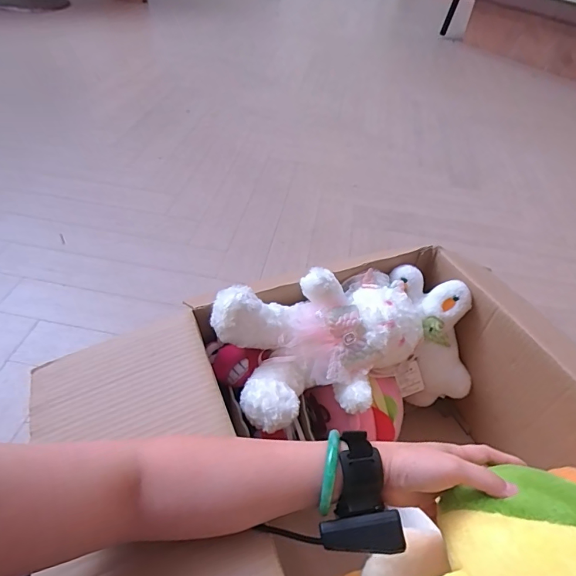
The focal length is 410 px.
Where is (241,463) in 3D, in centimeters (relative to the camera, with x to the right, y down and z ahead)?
(-3.9, 14.8, 34.5)

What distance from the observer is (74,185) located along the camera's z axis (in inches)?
44.59

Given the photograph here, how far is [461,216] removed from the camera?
1.219 metres

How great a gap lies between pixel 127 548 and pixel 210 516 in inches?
3.61

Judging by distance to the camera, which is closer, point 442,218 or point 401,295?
point 401,295

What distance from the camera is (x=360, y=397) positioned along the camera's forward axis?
20.70 inches

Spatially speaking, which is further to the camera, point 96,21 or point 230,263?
point 96,21

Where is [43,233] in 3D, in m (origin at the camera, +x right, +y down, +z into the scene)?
(-0.616, -0.138, 1.029)

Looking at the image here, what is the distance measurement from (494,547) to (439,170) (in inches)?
50.83

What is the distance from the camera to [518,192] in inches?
52.49

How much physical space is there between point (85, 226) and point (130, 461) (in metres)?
0.871

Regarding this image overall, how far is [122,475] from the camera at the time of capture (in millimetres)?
319

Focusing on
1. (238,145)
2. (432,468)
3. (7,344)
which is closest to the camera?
(432,468)

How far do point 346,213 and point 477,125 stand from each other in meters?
0.827

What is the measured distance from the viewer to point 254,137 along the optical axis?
1456mm

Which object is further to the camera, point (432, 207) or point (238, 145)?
point (238, 145)

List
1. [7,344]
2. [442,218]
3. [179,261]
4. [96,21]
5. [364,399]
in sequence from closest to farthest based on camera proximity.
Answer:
[364,399] → [7,344] → [179,261] → [442,218] → [96,21]

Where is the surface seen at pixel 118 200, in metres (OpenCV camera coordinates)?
(-0.477, -0.245, 1.147)

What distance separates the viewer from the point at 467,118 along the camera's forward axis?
163.5 cm

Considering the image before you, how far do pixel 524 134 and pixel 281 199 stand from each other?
1.143 m

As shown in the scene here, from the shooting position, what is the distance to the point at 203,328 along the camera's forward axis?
56.0 centimetres

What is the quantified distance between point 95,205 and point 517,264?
3.746 ft

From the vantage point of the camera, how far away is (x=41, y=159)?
51.05 inches
